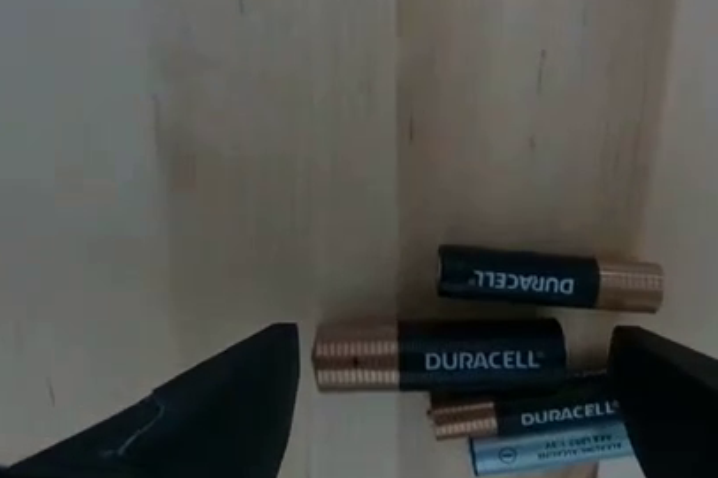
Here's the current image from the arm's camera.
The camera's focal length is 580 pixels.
| gripper lateral delta to the slim blue-and-silver battery at <542, 452> | 1.8cm right |
| the Duracell battery at <483, 275> relative offset (hand frame) | 0.5cm right / 1.4cm up / 0.2cm forward |
| the slim blue-and-silver battery at <542, 452> vertical offset from gripper line, gripper frame | 2.3cm down |
